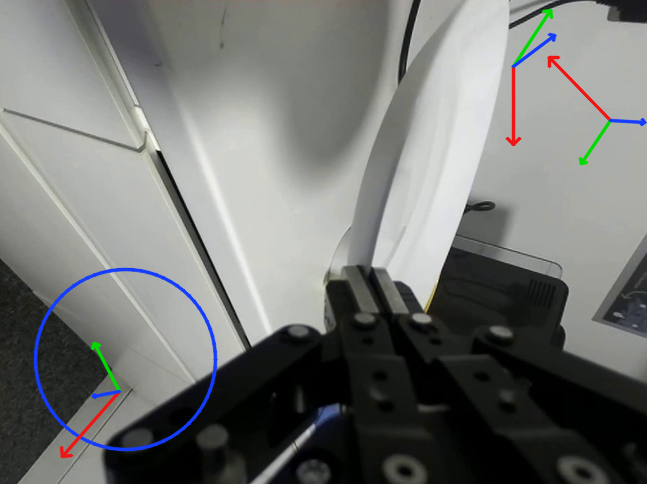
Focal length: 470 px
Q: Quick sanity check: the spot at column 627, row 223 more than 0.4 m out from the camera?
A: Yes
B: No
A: A
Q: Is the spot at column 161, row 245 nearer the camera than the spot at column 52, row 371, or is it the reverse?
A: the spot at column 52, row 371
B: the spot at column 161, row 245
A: B
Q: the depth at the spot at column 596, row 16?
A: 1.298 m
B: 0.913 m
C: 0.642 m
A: C
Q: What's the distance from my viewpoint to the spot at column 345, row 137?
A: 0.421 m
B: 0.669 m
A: A
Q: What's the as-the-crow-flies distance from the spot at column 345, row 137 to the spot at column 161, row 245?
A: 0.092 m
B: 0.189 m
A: B
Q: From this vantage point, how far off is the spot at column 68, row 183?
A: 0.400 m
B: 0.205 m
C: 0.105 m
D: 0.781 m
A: A
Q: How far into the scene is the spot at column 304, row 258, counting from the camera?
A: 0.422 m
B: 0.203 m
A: A
